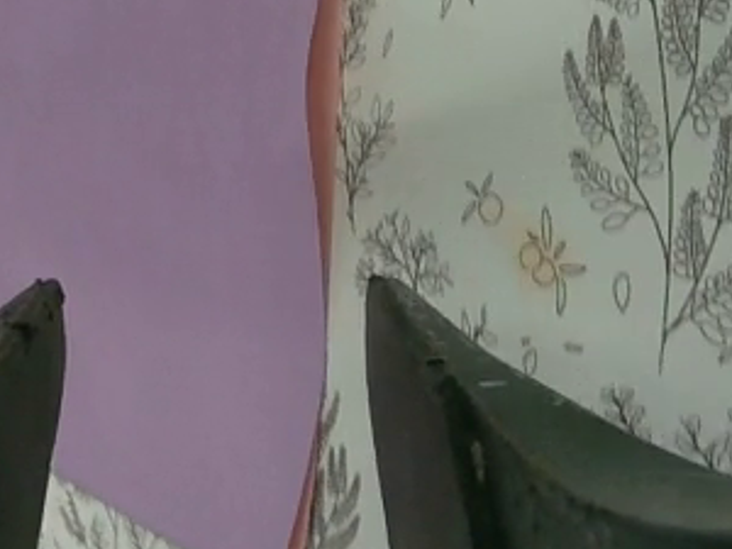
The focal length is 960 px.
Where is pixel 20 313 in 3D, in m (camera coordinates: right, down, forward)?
(-0.047, 0.005, 0.126)

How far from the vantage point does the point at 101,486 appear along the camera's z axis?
0.953 ft

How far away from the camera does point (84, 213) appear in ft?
0.943

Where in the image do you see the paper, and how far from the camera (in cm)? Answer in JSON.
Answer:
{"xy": [13, 10], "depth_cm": 30.9}

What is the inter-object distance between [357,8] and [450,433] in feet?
0.438

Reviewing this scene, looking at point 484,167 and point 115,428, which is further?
point 115,428

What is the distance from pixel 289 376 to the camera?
0.234 metres

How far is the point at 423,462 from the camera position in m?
0.116

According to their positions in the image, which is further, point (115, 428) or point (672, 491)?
point (115, 428)

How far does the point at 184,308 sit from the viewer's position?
10.21 inches

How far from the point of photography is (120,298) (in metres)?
0.278

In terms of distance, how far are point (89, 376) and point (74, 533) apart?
52 millimetres

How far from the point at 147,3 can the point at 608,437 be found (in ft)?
0.684

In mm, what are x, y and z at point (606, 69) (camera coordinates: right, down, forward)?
(43, -37, 177)

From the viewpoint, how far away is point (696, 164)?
169mm

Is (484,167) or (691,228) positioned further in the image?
(484,167)

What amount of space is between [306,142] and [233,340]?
0.185 ft

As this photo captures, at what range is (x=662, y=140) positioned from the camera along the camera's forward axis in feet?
0.564
